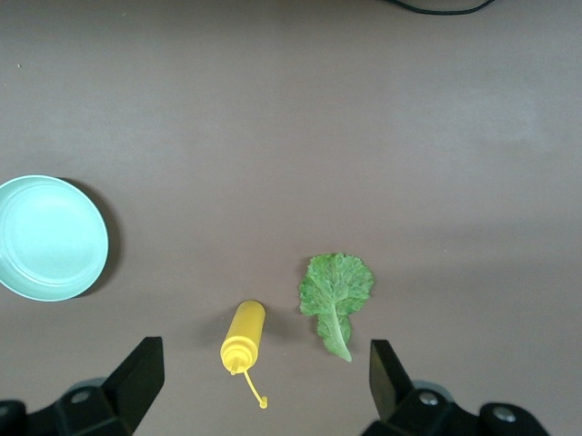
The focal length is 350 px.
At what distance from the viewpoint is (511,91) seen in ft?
1.736

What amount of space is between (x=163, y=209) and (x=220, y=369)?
285mm

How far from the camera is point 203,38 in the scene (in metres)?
0.520

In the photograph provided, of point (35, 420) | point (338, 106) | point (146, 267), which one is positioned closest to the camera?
point (35, 420)

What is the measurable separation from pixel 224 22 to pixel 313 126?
0.662 ft

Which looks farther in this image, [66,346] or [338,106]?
[66,346]

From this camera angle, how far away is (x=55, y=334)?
1.923ft

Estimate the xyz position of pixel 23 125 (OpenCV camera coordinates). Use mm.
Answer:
(-417, -145, 539)

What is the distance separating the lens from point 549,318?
57.9cm

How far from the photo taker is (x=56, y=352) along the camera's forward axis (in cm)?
59.1

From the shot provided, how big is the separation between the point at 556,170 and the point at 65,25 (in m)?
0.778

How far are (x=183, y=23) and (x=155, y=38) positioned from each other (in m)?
0.048

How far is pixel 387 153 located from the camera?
21.35 inches

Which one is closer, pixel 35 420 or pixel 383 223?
pixel 35 420

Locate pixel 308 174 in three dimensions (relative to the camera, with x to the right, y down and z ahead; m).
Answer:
(0.024, -0.069, 0.547)

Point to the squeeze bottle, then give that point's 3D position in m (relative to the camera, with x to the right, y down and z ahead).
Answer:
(242,338), at (-0.064, 0.150, 0.443)

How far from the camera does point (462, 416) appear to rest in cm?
10.3

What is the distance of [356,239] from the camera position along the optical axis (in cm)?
56.1
